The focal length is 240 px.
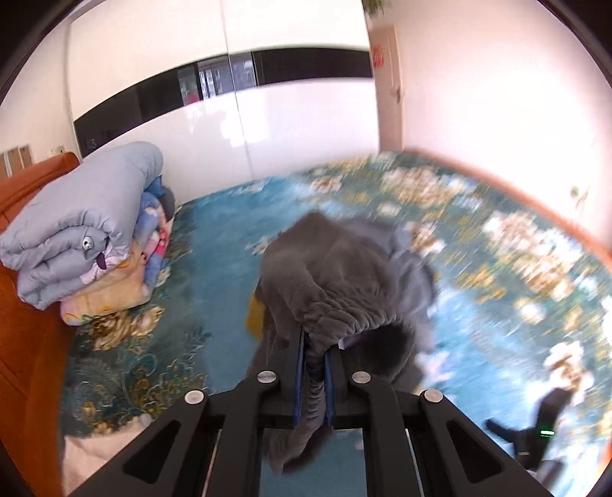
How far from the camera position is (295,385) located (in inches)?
2.86

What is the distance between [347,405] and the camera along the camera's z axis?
66 mm

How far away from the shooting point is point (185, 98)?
0.899 metres

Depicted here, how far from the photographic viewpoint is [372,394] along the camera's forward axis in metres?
0.065

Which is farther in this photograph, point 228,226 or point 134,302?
point 228,226

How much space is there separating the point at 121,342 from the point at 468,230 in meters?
1.025

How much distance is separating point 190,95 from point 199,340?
1.234 m

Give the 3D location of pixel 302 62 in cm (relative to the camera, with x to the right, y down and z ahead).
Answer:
(-2.3, -114.3, 95.9)

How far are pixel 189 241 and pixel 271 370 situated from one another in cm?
78.6

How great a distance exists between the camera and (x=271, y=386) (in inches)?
2.74

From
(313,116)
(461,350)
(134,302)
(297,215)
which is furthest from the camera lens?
(313,116)

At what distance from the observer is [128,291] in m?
0.497

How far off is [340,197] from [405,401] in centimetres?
83.1

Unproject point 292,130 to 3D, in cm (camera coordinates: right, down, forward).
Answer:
(-8.1, -73.6, 113.9)

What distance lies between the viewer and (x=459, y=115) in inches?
50.62

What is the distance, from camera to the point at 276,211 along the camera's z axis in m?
0.815

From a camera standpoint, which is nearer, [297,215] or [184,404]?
[184,404]
